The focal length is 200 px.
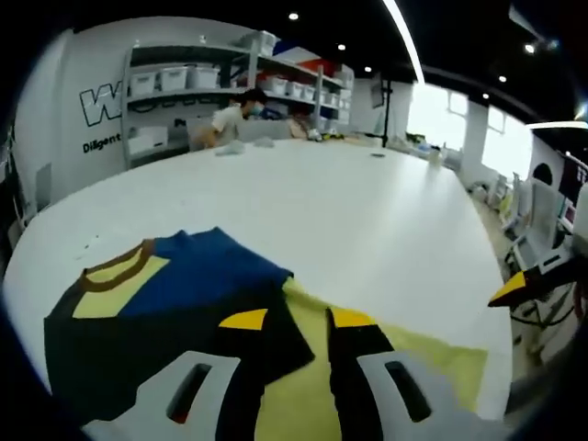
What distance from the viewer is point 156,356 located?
0.096 meters

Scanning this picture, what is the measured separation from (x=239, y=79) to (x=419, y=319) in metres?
3.284

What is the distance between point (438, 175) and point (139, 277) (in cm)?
123.8

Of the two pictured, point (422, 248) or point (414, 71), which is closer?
point (422, 248)

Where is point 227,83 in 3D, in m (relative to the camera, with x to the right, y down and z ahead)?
(-1.052, -2.028, 2.231)

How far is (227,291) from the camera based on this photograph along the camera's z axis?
169 mm

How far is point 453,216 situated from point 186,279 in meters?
0.565

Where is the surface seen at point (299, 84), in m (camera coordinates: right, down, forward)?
(0.025, -2.142, 2.563)

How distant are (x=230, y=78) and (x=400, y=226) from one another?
3096 mm

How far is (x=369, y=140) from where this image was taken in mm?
1550

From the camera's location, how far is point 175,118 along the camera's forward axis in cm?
188.5

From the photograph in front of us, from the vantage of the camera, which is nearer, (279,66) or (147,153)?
(147,153)

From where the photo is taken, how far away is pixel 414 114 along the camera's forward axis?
13.099ft

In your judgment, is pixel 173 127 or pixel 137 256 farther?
pixel 173 127

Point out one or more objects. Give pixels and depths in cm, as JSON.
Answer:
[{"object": "garment", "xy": [156, 308], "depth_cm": 13.6}]

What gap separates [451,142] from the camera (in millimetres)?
3631

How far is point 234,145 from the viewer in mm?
762

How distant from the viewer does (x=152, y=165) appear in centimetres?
63.4
